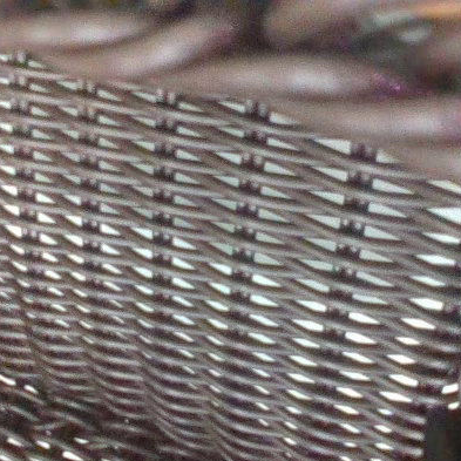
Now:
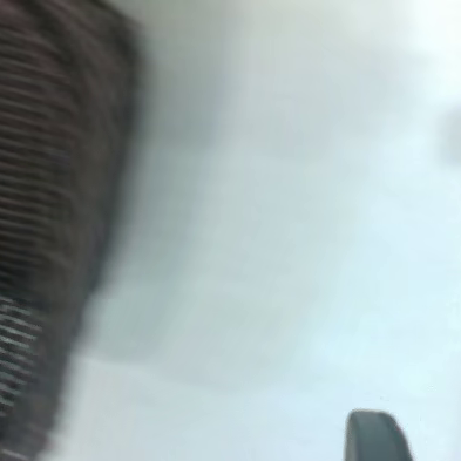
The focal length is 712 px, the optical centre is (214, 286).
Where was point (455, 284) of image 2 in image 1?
out of view
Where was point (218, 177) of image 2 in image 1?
out of view
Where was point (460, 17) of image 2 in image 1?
out of view
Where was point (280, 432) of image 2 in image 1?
out of view
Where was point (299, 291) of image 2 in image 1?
out of view
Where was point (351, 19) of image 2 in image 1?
out of view
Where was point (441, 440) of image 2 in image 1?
out of view
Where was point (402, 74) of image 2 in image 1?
out of view
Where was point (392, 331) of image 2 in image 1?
out of view
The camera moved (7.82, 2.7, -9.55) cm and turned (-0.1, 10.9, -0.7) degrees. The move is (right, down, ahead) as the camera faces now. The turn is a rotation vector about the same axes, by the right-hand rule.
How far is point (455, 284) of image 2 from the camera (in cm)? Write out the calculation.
Same point in image 1: out of view, so can't triangulate
Depth by eye ~ 28.8 cm
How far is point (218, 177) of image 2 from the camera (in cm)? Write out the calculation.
Same point in image 1: out of view, so can't triangulate
Depth by eye ~ 30.7 cm
